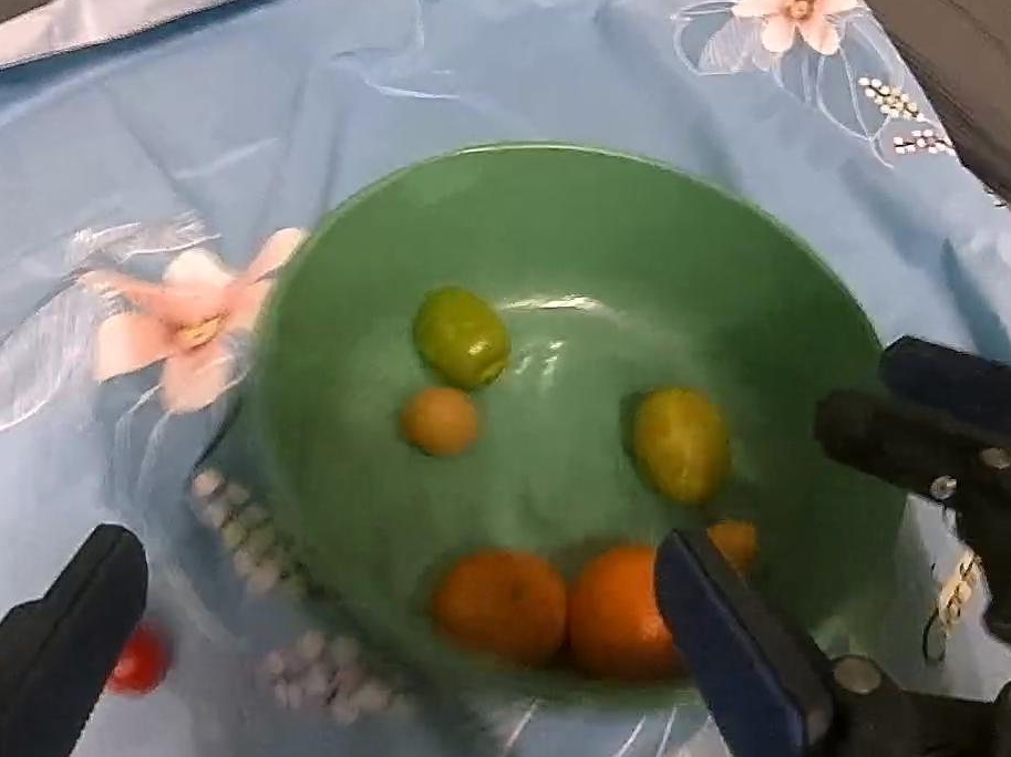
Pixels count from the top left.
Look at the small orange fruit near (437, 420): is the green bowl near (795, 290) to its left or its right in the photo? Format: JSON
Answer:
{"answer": "right"}
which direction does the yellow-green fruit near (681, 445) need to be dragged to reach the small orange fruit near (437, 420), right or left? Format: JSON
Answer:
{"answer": "left"}
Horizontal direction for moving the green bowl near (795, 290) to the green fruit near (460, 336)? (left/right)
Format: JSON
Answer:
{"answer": "left"}
